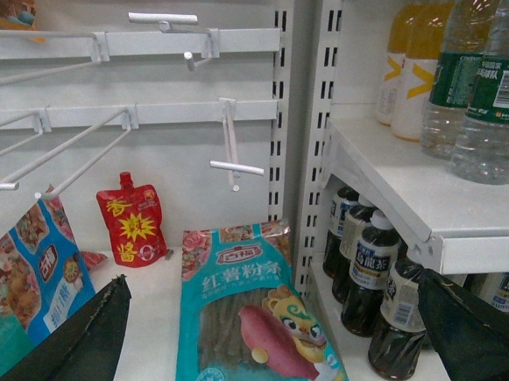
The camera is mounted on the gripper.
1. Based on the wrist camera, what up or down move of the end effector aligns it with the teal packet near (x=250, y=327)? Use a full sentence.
From the hand camera's perspective, the teal packet near (x=250, y=327) is offset from the gripper centerline by 11 inches down.
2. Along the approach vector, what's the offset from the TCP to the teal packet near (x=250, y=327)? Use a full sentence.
The gripper's remaining advance to be level with the teal packet near (x=250, y=327) is 9 inches.
